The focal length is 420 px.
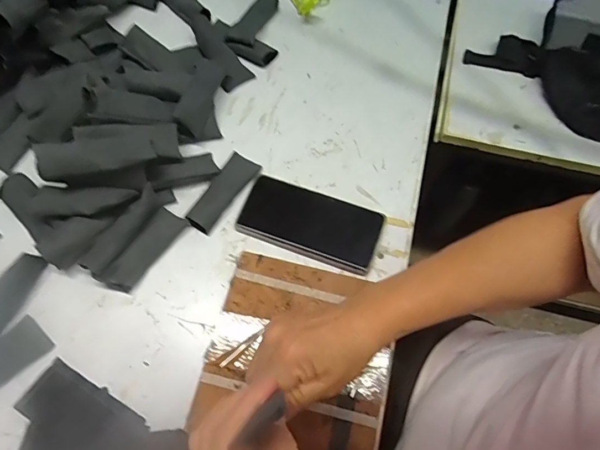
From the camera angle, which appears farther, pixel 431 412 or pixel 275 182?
pixel 275 182

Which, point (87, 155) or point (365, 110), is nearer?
point (87, 155)

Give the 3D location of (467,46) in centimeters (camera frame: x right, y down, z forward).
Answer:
(23.5, -25.0, 57.2)

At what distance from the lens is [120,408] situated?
1.339 feet

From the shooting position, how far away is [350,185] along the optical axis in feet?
1.653

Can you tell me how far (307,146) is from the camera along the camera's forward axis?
529mm

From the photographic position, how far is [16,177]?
492mm

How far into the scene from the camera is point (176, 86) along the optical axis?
52.7 cm

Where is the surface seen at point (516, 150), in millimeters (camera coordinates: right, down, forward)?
(274, -94, 514)

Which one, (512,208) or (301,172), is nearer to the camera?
(301,172)

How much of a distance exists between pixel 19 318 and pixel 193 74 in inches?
13.36

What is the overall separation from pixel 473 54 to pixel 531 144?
0.500ft

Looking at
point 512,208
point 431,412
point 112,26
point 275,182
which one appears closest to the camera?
point 431,412

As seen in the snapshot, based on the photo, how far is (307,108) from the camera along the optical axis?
0.552 m

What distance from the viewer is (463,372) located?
40.0 centimetres

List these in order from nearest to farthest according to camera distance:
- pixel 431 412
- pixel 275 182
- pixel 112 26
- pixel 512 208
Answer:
pixel 431 412, pixel 275 182, pixel 112 26, pixel 512 208

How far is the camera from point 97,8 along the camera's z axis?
0.554m

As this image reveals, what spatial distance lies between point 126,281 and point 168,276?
42 mm

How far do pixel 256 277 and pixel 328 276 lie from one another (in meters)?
0.077

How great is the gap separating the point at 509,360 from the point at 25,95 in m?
0.597

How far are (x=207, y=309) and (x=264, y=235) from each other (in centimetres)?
10.2

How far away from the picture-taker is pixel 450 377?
407 millimetres

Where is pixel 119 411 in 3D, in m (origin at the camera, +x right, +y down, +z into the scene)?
(-0.174, 0.180, 0.406)
